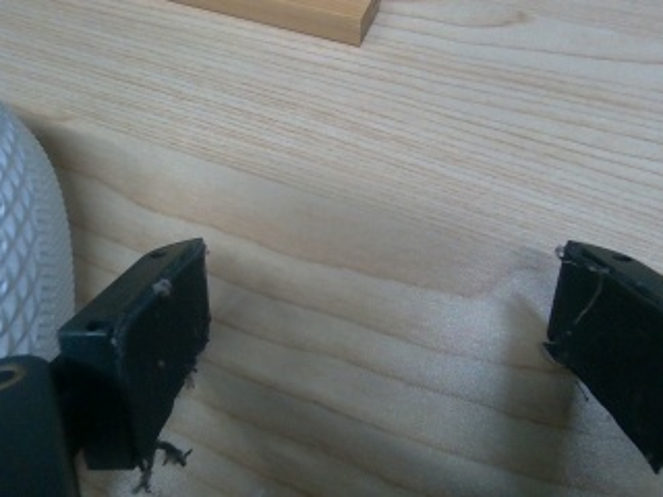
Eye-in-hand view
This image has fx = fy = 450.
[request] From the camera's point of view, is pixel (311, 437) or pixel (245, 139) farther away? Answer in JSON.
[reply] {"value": "pixel (245, 139)"}
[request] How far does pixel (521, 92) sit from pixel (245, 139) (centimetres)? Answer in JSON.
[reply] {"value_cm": 8.5}
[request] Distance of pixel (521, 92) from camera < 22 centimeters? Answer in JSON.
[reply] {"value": true}
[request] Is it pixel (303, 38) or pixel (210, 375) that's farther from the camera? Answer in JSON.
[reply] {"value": "pixel (303, 38)"}
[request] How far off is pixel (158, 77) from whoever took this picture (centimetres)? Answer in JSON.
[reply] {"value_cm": 14.2}
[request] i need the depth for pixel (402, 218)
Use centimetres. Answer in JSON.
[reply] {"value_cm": 11.7}
